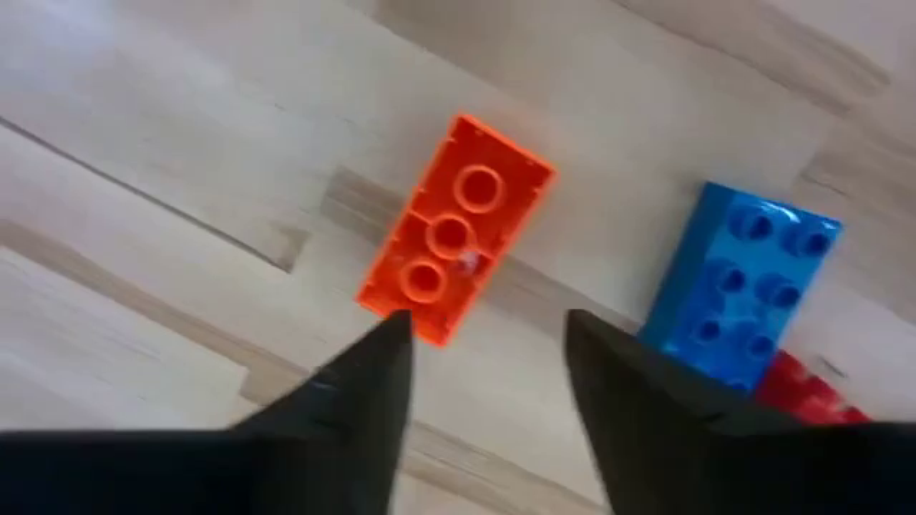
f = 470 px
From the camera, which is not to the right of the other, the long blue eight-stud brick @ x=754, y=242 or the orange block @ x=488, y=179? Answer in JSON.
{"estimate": "the orange block"}
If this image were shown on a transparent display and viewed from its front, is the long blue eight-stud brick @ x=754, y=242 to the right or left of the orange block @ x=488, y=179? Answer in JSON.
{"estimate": "right"}
